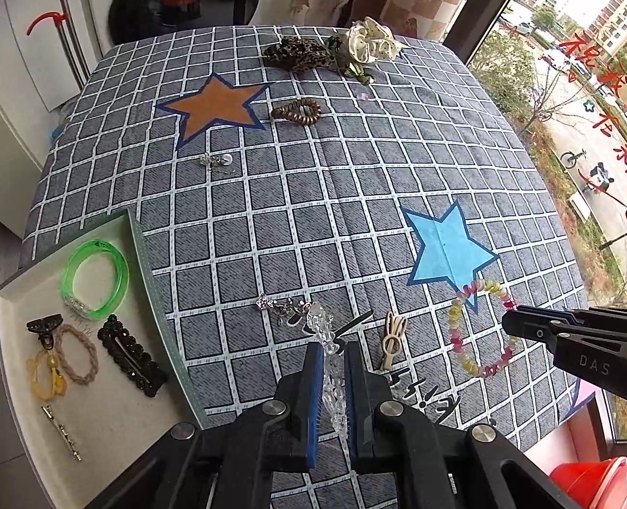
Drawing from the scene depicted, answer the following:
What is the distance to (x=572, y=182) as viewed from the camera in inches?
51.87

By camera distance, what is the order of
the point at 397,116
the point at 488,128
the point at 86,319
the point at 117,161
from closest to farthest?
the point at 86,319 < the point at 117,161 < the point at 397,116 < the point at 488,128

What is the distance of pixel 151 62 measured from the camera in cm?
37.9

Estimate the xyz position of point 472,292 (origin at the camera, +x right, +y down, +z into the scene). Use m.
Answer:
(0.175, 0.040, 0.293)

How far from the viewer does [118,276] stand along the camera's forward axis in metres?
0.242

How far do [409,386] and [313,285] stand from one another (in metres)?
0.131

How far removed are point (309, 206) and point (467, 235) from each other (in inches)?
7.54

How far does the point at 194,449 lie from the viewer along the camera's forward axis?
0.061m

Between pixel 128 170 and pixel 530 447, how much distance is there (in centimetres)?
59.0

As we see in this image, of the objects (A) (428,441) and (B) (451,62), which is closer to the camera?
(A) (428,441)

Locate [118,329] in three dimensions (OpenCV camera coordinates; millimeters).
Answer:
(-178, 64, 219)

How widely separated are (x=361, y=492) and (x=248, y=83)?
0.512m

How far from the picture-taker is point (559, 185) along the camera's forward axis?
1282mm

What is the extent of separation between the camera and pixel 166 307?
243 millimetres

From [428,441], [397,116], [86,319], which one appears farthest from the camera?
[397,116]

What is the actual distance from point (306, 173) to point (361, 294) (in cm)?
14.4

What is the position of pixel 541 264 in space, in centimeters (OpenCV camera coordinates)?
(32.2, 0.9, 32.9)

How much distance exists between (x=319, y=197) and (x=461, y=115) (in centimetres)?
32.8

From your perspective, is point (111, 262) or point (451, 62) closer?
point (111, 262)

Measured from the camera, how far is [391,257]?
295 millimetres

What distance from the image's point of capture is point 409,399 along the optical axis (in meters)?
0.239

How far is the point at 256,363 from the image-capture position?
237 mm

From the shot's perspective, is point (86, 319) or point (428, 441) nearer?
point (428, 441)
